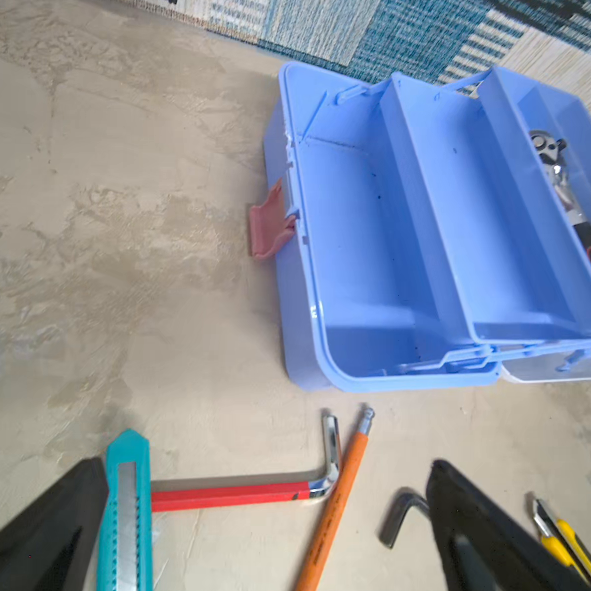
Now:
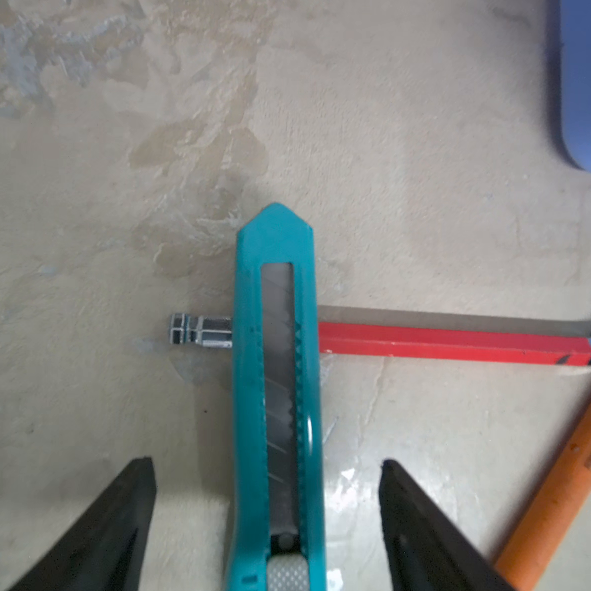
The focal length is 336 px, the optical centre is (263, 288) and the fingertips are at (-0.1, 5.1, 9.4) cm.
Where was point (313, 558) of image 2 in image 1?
out of view
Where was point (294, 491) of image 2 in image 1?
out of view
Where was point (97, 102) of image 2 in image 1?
[32, 371]
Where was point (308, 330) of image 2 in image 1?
[143, 500]
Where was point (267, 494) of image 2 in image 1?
out of view
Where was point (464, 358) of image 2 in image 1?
[242, 503]
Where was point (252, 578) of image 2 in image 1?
out of view
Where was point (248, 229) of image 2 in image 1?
[112, 445]
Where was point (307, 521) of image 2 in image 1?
out of view
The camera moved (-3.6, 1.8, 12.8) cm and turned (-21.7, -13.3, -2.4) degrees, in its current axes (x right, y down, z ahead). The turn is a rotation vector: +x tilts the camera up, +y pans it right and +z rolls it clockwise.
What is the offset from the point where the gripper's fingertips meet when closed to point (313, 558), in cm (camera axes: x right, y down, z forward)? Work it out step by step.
Same point in image 1: out of view, so can't triangulate
Depth ~ 10.6 cm
Right of the camera ~ 1.6 cm
Down from the camera ~ 8.0 cm
Offset = (right, down, depth) - fingertips = (1.6, 8.0, 10.6) - (-0.1, 5.1, 9.4) = (1.7, 2.9, 1.2) cm
Between the fingers? no
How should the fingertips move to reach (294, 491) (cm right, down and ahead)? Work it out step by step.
Same point in image 1: out of view, so can't triangulate
Depth ~ 10.5 cm
Right of the camera ~ 1.0 cm
Down from the camera ~ 6.0 cm
Offset = (right, down, depth) - fingertips = (1.0, 6.0, 10.5) - (-0.1, 5.1, 9.4) = (1.1, 0.9, 1.1) cm
Between the fingers? maybe
